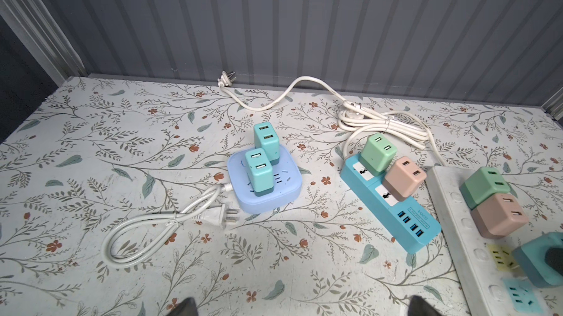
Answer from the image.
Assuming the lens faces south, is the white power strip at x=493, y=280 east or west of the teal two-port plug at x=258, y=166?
west
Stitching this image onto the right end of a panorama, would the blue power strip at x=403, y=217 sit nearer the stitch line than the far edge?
no
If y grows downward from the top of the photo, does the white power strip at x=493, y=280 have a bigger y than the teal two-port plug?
yes
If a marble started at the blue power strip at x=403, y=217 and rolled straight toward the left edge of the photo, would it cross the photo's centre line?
yes
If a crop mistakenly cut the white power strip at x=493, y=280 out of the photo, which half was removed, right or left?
right
